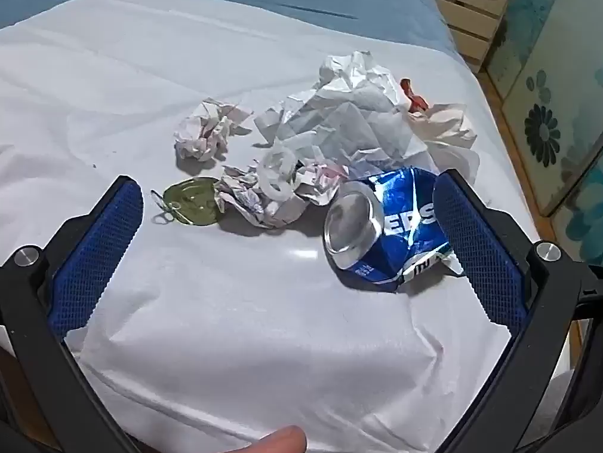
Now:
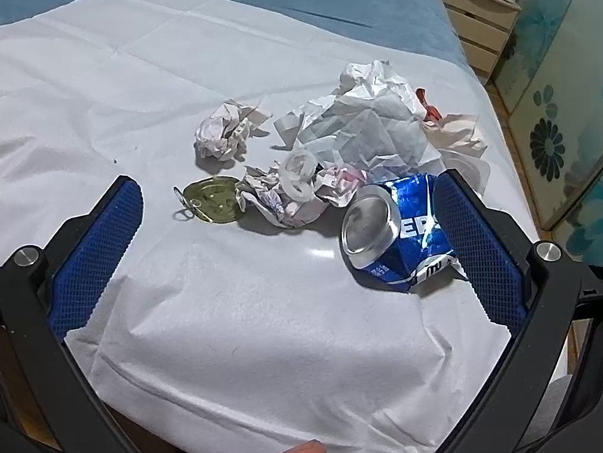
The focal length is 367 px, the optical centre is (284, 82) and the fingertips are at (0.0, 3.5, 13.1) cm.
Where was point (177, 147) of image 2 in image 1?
[154, 149]
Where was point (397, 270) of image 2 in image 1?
[383, 269]
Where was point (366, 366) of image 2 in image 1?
[351, 370]
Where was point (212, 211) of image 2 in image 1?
[192, 213]
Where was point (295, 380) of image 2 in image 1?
[274, 386]
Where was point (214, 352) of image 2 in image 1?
[190, 358]
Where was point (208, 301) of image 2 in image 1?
[184, 307]
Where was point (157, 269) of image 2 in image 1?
[133, 276]
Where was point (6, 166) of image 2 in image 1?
out of view
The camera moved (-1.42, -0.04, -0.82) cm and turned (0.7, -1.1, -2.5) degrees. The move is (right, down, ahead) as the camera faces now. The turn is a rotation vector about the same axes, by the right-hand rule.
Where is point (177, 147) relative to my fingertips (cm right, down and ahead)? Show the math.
Match in image 1: (154, 149)
Lens distortion: too large to triangulate
Depth by eye: about 32.3 cm
Right of the camera: about -9.8 cm
Down from the camera: about 6.0 cm
Offset = (right, down, depth) - fingertips = (-9.8, 6.0, 32.3) - (0.0, 3.5, 13.1) = (-9.8, 2.5, 19.2) cm
If I closed now, would that point be between the fingertips? no
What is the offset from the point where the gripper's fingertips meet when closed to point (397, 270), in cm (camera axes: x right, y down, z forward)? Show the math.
Match in image 1: (383, 269)
Lens distortion: too large to triangulate
Depth by eye: about 20.5 cm
Right of the camera: about 7.3 cm
Down from the camera: about 12.1 cm
Offset = (right, down, depth) - fingertips = (7.3, 12.1, 20.5) - (0.0, 3.5, 13.1) = (7.3, 8.6, 7.4) cm
If I closed now, would that point be between the fingertips? no
